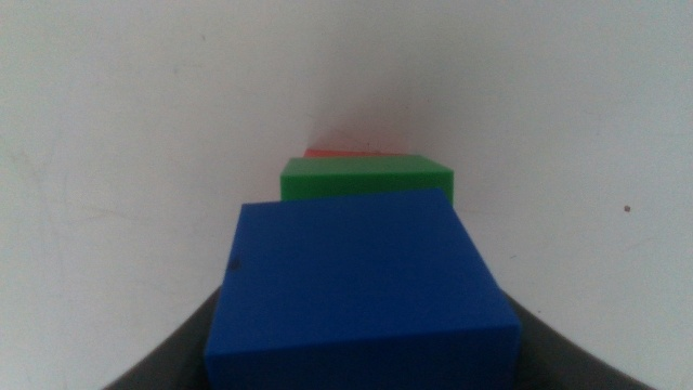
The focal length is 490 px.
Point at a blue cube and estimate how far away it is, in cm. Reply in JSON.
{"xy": [357, 283], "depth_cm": 9.9}
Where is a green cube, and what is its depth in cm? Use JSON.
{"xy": [362, 177], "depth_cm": 14.2}
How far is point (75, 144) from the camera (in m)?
0.213
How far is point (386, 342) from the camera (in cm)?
8.5
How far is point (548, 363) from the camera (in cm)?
7.8
